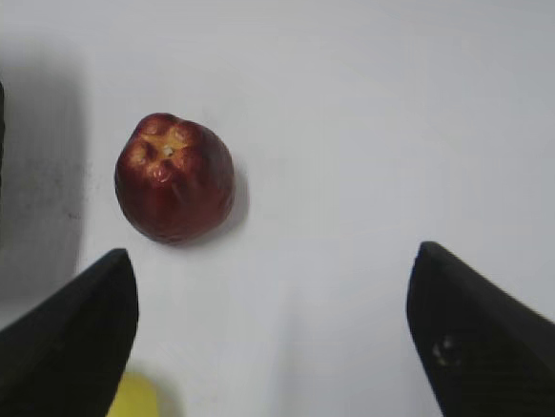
the point at (x=379, y=302) observed depth: 28.4 centimeters.
3D distance between the apple at (x=174, y=177) and the point at (x=137, y=416): 11.6 centimeters.
d(the point at (x=308, y=42), the point at (x=379, y=302)): 17.5 centimeters.
the apple at (x=174, y=177) depth value: 22.0 centimeters.
